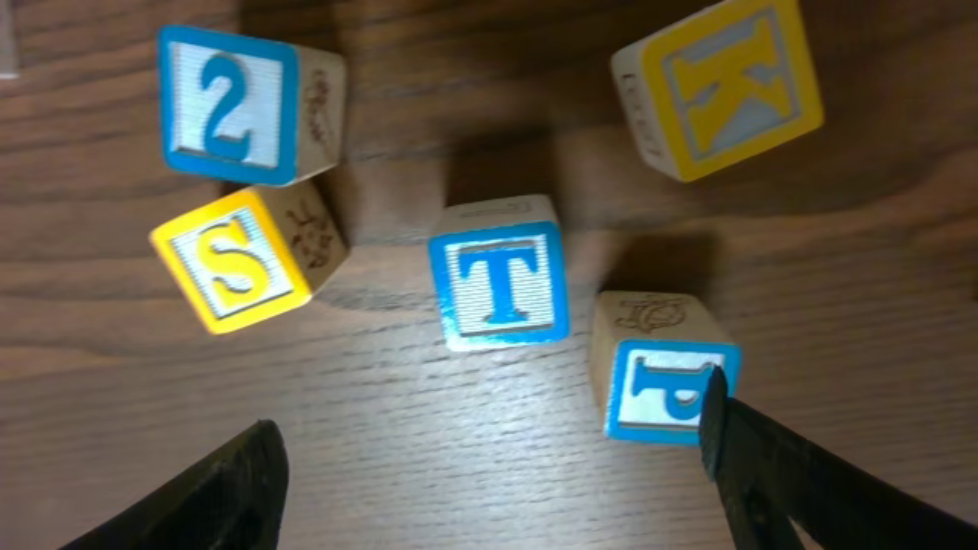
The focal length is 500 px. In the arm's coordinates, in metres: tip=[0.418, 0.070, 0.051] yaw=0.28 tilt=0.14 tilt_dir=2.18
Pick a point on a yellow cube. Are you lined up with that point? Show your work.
Yellow cube: pixel (252, 251)
Spot straight below the gripper: (494, 330)
Gap right in the image ≈ -0.054 m
Gap up in the image ≈ 0.032 m
Image right, in the arm's axes = (cos(yaw), sin(yaw)) = (cos(0.28), sin(0.28)) = (0.961, 0.276)
Image up, in the arm's axes = (-sin(yaw), cos(yaw)) = (-0.276, 0.961)
Move = gap right · image right + gap up · image up = -0.054 · (0.961, 0.276) + 0.032 · (-0.276, 0.961) = (-0.061, 0.016) m
Goal = tip + move = (0.418, 0.070) + (-0.061, 0.016) = (0.357, 0.086) m
Distance to move = √((-0.061)² + 0.016²) = 0.063 m
Lined up (within 0.02 m)? 0.063 ≥ 0.02, so no
